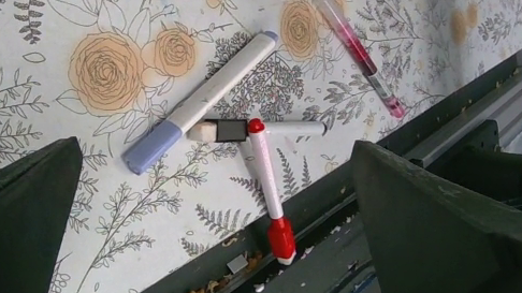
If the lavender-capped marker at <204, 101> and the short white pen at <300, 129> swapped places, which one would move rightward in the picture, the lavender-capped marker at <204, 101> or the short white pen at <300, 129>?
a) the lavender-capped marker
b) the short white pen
a
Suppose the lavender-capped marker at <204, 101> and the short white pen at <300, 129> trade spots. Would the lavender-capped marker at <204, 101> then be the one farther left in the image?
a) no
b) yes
a
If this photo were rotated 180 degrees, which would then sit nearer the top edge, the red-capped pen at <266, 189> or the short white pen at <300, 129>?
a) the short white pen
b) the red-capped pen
b
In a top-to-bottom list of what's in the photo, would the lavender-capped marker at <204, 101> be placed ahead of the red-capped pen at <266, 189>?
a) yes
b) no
a
